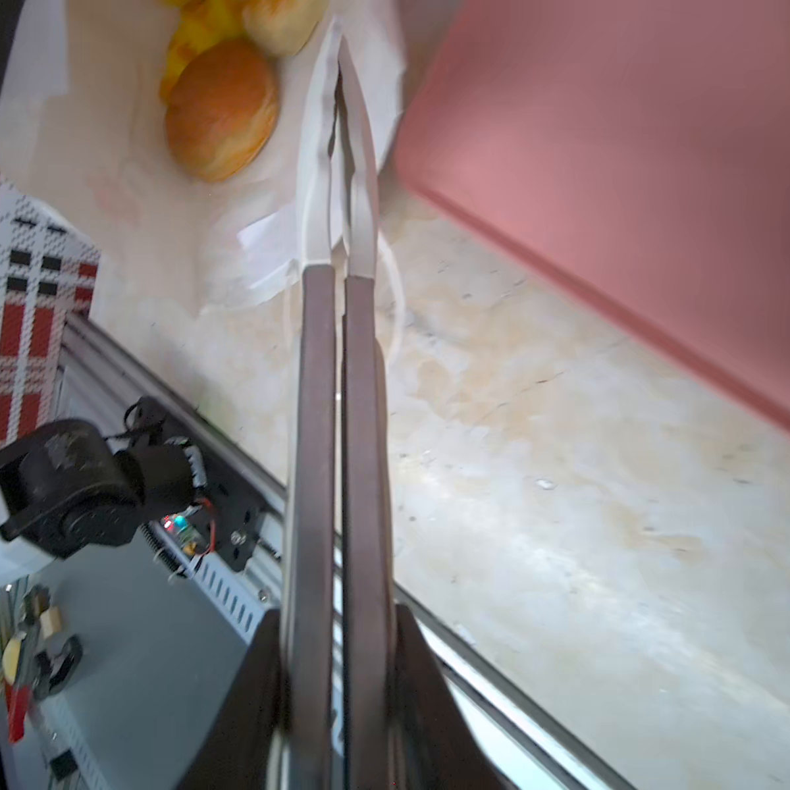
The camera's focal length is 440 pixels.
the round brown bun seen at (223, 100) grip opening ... 0.090 meters
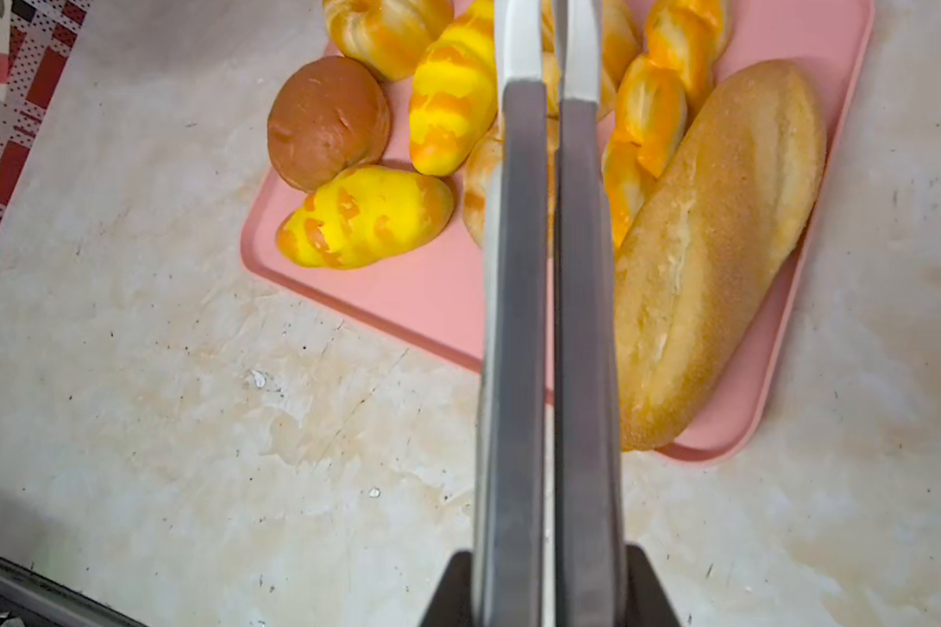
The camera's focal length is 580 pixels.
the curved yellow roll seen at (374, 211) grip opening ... 0.057 meters
